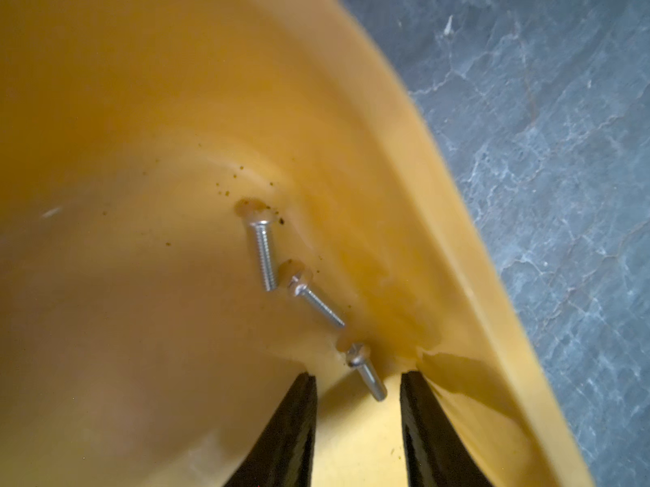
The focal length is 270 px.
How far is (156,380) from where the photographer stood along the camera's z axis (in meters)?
0.092

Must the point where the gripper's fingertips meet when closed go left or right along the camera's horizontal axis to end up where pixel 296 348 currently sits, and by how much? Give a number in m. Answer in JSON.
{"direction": "left", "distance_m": 0.019}

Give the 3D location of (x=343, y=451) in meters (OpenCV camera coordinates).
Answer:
(0.008, 0.075, 0.106)

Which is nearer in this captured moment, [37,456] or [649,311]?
[37,456]

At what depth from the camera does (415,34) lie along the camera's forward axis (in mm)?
95

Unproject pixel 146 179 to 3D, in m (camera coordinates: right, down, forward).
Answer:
(-0.051, -0.017, 0.084)

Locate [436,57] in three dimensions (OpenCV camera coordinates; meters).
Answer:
(0.042, -0.066, 0.097)

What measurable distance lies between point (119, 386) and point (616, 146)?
0.727 feet

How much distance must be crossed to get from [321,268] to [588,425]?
6.67 inches

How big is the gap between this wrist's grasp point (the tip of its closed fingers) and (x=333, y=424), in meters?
0.018

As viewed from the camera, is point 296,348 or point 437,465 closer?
point 437,465

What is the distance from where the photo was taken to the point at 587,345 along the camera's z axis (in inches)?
5.00

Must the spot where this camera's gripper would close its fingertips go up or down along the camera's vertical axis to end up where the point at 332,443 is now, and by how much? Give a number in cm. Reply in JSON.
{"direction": "down", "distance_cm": 2.2}

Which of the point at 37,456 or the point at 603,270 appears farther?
the point at 603,270

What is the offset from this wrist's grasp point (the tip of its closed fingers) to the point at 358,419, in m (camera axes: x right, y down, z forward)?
(0.003, 0.015, 0.010)

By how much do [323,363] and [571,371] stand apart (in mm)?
130

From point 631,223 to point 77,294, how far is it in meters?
0.231

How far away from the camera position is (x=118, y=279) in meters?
0.086

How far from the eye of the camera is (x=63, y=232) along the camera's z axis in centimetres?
8.2

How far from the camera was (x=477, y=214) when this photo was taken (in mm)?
108

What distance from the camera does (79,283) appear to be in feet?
0.278

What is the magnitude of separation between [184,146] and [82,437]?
0.285 ft

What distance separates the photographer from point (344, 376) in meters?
0.102

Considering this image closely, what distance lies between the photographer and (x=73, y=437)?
0.295 feet

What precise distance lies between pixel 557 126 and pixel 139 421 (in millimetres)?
191

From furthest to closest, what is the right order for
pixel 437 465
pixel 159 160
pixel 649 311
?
pixel 649 311 → pixel 159 160 → pixel 437 465

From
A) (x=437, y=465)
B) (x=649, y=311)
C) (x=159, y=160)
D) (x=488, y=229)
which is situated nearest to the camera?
(x=437, y=465)
